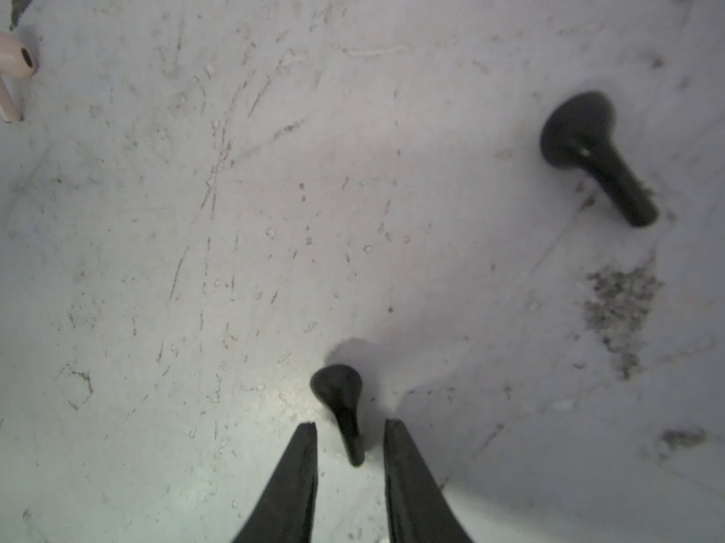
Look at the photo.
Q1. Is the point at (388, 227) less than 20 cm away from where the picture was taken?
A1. Yes.

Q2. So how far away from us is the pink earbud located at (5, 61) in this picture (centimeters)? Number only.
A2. 11.5

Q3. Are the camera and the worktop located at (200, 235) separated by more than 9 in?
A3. No.

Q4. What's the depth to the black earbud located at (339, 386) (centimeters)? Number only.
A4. 9.7

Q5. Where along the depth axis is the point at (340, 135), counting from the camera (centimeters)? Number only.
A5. 9.4

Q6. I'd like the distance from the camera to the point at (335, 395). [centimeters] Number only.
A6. 9.7

